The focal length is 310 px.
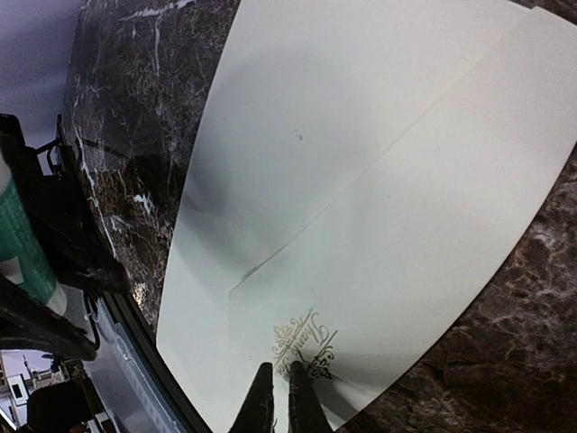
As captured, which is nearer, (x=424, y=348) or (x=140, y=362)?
(x=424, y=348)

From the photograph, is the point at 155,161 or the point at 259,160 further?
the point at 155,161

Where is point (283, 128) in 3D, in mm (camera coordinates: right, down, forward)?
(1, -26, 88)

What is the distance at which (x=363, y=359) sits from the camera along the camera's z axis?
0.254 ft

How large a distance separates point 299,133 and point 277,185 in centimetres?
1.7

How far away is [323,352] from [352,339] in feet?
0.039

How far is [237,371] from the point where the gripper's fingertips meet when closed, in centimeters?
3.4

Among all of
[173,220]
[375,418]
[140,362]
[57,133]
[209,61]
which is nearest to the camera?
[375,418]

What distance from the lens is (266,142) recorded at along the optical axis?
3.68 inches

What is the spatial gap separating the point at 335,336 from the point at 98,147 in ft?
0.812

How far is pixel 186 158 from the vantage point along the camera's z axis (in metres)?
0.130

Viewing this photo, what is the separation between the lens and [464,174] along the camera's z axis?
2.22 inches

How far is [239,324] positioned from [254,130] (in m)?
0.071

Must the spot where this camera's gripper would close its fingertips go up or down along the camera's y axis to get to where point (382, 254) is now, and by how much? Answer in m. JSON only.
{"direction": "up", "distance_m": 0.043}

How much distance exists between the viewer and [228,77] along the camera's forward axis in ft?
0.341

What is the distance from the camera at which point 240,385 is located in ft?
0.389

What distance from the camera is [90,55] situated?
0.835ft

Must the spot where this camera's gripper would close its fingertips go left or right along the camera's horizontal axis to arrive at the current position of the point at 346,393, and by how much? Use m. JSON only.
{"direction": "right", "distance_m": 0.020}

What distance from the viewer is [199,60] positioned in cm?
11.7

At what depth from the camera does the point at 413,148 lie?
0.063m

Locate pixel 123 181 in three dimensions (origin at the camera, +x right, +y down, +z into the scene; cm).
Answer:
(-10.5, -2.4, 19.0)

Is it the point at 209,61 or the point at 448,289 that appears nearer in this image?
the point at 448,289

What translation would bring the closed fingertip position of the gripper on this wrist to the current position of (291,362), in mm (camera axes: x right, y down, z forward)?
(4, -3, 2)

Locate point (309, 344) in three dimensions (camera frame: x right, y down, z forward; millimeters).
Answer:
(9, 39, 90)

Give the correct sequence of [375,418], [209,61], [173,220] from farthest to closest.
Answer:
1. [173,220]
2. [209,61]
3. [375,418]

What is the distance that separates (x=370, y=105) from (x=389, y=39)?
1.8cm

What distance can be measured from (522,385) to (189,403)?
184mm
